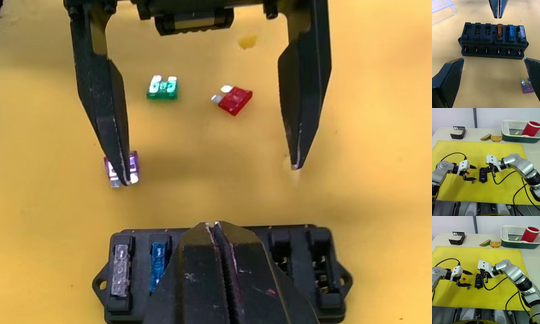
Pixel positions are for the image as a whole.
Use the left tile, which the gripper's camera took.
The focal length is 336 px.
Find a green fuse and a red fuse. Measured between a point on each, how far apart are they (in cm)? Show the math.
Green fuse: pixel (163, 86), depth ≈ 20.3 cm
Red fuse: pixel (234, 100), depth ≈ 19.6 cm
Offset in the image plane ≈ 4.4 cm
Depth offset = 20.3 - 19.6 = 0.7 cm
Total distance = √(offset in the image plane² + depth offset²) = √(4.4² + 0.7²) = 4.5 cm
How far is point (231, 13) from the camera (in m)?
0.146
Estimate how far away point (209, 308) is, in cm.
6.1
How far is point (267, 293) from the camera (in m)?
0.065
